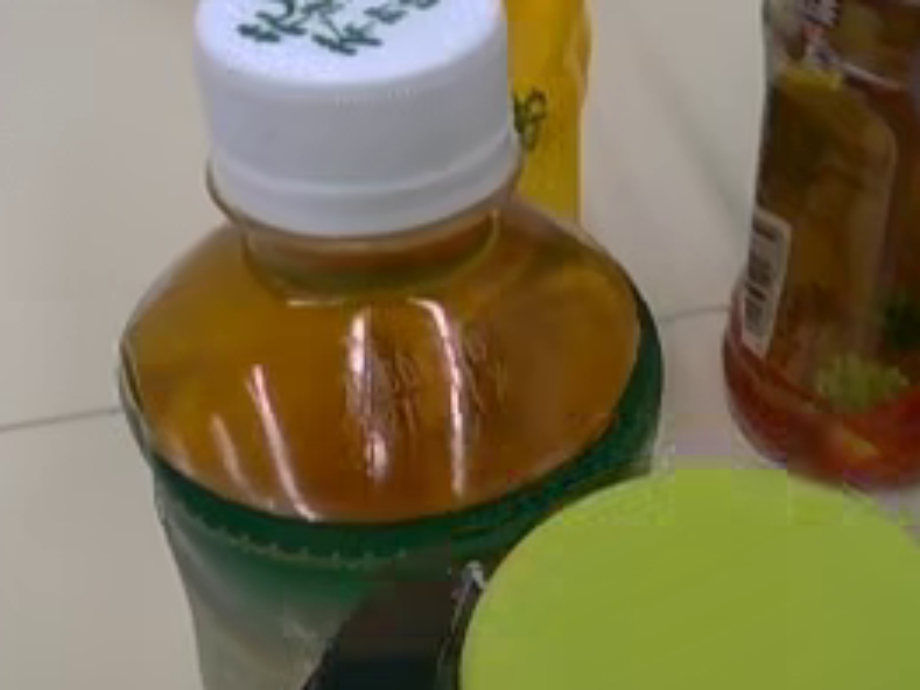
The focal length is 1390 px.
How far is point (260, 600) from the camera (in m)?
0.15
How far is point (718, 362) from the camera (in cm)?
32.8
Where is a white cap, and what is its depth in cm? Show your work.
Position in the image: (348, 57)
Edge pixels: (207, 103), (507, 73)
Apparent span = √((507 − 207)² + (103 − 73)²) = 301 px
True span ≈ 2.8 cm
Depth = focal length × true span ÷ apparent span = 1390 × 2.8 ÷ 301 = 12.9 cm
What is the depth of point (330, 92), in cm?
12.3
